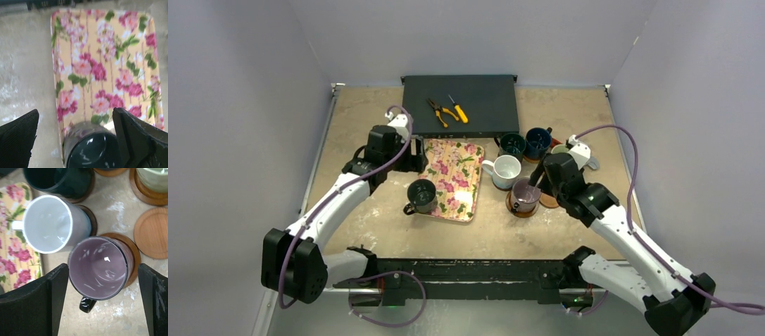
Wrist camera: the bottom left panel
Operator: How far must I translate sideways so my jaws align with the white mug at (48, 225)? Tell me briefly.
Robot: 0.103 m to the left, roughly.
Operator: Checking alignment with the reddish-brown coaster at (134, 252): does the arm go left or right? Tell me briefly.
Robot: Right!
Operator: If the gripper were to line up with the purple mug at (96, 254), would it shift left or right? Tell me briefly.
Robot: Hmm, left.
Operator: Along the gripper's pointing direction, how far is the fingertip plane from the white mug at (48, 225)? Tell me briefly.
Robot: About 0.142 m.
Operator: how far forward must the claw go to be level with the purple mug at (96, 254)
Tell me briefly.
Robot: 0.099 m ahead.
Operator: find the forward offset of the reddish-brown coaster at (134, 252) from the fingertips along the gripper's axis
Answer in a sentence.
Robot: That'd be 0.096 m.
